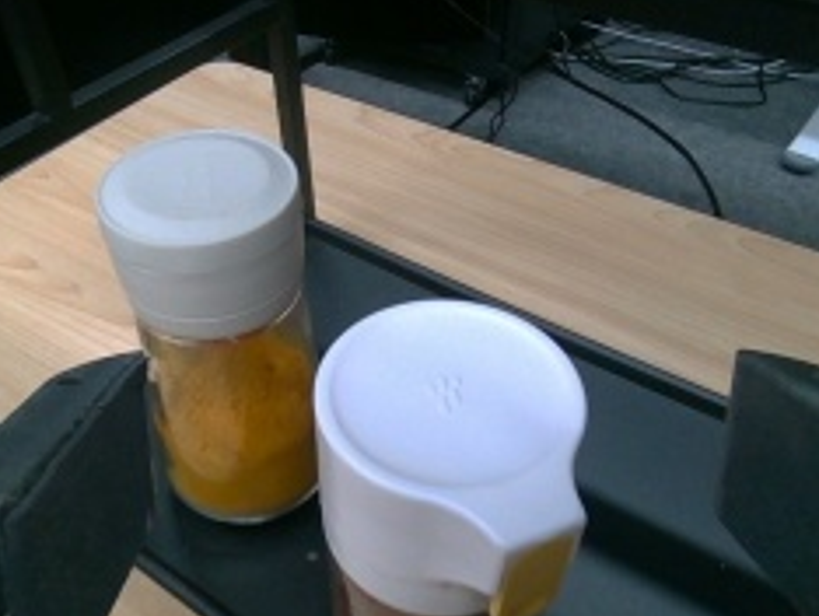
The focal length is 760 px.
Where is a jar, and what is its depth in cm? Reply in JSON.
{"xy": [197, 204], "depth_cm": 20.2}
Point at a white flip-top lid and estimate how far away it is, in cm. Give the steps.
Location: (449, 400)
Edges: (445, 612), (454, 301)
Size in pixels = sqrt((454 - 445)^2 + (612 - 301)^2) = 311 px
Actual size: about 7.3 cm
Depth = focal length * actual size / size in pixels = 760 * 7.3 / 311 = 17.8 cm
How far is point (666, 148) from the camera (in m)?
1.610
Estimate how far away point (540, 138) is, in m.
1.653
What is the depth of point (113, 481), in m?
0.087
